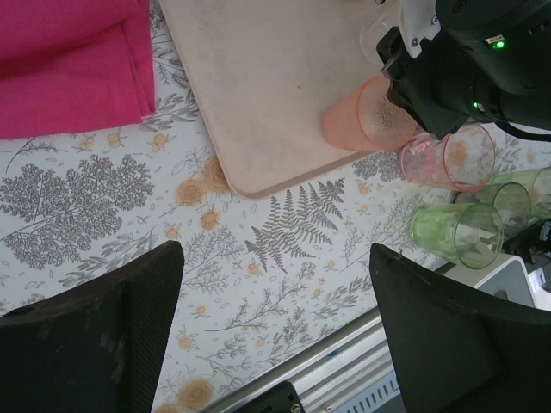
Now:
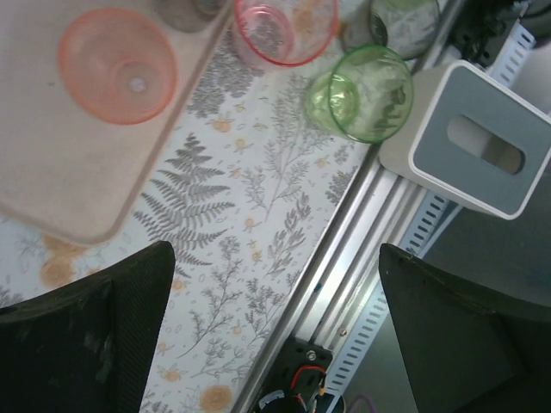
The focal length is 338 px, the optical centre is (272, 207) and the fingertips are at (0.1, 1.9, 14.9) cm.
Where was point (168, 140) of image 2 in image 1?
[329, 171]
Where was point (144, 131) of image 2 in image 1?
[322, 152]
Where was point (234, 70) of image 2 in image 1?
[391, 164]
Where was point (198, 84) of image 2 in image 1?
[369, 156]
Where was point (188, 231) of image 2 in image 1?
[293, 237]
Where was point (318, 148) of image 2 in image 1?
[401, 249]
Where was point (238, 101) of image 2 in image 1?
[380, 183]
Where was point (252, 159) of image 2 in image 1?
[363, 224]
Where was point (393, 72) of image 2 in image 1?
[488, 235]
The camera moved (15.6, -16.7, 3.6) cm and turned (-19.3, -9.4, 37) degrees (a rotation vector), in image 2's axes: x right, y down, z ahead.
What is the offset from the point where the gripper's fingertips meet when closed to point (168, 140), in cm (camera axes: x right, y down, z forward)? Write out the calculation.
Match in image 1: (329, 171)
Lens distortion: small
Without the rotation = (329, 171) rotated by (19.3, 9.4, -37) degrees = (316, -1)
Shift in x = 316 - 168 = 148 px
Pixels from centre = 316 - 272 = 44 px
Depth = (focal length * move right - pixels from centre * move ahead) / shift = (338 * 15.6 - 44 * 3.6) / 148 = (5272.8 - 158.4) / 148 = 5114.4 / 148 = 34.6 cm
Right of the camera = (x - centre x) * depth / focal length = (168 - 272) * 34.6 / 338 = -10.6 cm
Down from the camera = (y - centre y) * depth / focal length = (140 - 207) * 34.6 / 338 = -6.9 cm
Offset = (right, down, depth) - fingertips = (-10.6, -6.9, 34.6) - (0.1, 1.9, 14.9) = (-10.7, -8.8, 19.7) cm
Between the fingers? no
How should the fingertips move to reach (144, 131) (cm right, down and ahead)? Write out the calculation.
Match in image 1: (322, 152)
Lens distortion: small
Without the rotation = (322, 152) rotated by (19.3, 9.4, -37) degrees = (297, -15)
Shift in x = 297 - 144 = 153 px
Pixels from centre = 297 - 272 = 25 px
Depth = (focal length * move right - pixels from centre * move ahead) / shift = (338 * 15.6 - 25 * 3.6) / 153 = (5272.8 - 90) / 153 = 5182.8 / 153 = 33.9 cm
Right of the camera = (x - centre x) * depth / focal length = (144 - 272) * 33.9 / 338 = -12.8 cm
Down from the camera = (y - centre y) * depth / focal length = (131 - 207) * 33.9 / 338 = -7.6 cm
Offset = (right, down, depth) - fingertips = (-12.8, -7.6, 33.9) - (0.1, 1.9, 14.9) = (-12.9, -9.5, 19.0) cm
Between the fingers? no
